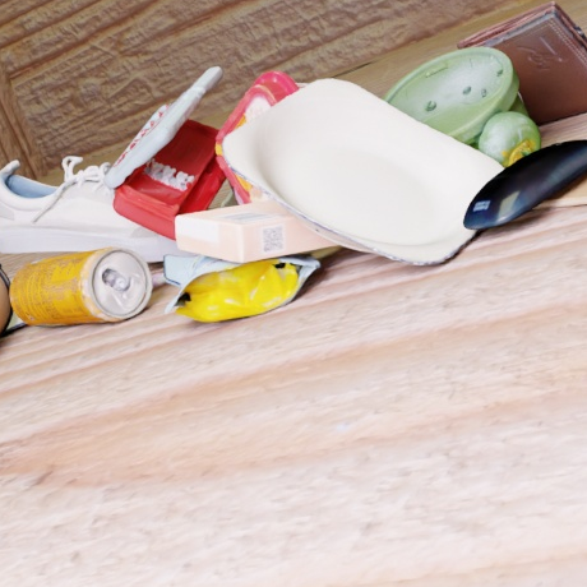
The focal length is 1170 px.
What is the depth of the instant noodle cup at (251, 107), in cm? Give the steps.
Edges: (285, 73), (235, 202)
Real size ≈ 12.2 cm
Size in pixels = √((285 − 235)² + (202 − 73)²) = 138 px
Depth = focal length × real size ÷ size in pixels = 1170 × 12.2 ÷ 138 = 103.4 cm
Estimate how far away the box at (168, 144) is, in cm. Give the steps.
Edges: (223, 71), (113, 208)
Real size ≈ 15.7 cm
Size in pixels = √((223 − 113)² + (208 − 71)²) = 176 px
Depth = focal length × real size ÷ size in pixels = 1170 × 15.7 ÷ 176 = 104.4 cm
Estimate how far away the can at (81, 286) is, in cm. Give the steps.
Edges: (8, 292), (153, 282)
Real size ≈ 11.8 cm
Size in pixels = √((153 − 8)² + (292 − 282)²) = 145 px
Depth = focal length × real size ÷ size in pixels = 1170 × 11.8 ÷ 145 = 95.2 cm
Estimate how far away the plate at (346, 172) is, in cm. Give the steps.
Edges: (255, 116), (475, 236)
Real size ≈ 16.3 cm
Size in pixels = √((475 − 255)² + (236 − 116)²) = 251 px
Depth = focal length × real size ÷ size in pixels = 1170 × 16.3 ÷ 251 = 76.0 cm
